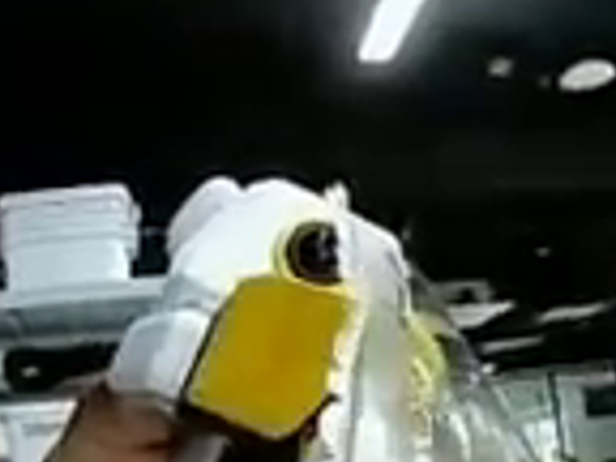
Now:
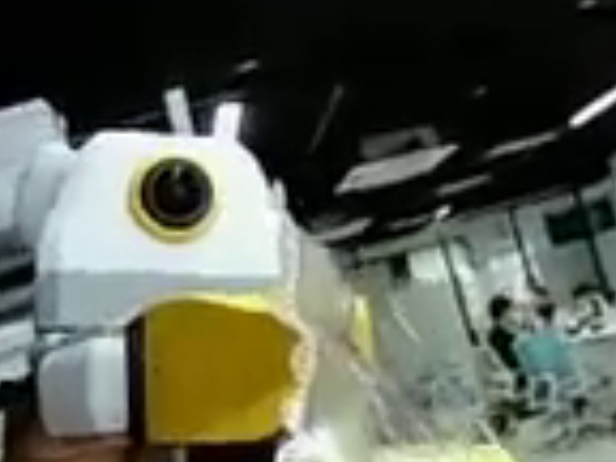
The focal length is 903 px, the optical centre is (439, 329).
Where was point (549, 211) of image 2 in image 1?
[588, 384]
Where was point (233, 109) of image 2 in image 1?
hidden
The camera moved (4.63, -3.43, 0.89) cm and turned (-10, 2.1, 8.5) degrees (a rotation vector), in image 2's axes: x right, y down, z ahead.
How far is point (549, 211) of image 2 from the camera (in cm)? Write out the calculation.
In image 1: (588, 384)
Lens distortion: small
With the camera's turn undone = (588, 384) rotated by (10, -2.1, -8.5) degrees = (550, 206)
Shift in y = 206 − 211 = -5 px, too small to triangulate
Depth by eye ≈ 588.9 cm
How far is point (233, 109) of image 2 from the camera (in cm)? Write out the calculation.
In image 1: hidden, so can't triangulate
Depth by eye ≈ 464.7 cm
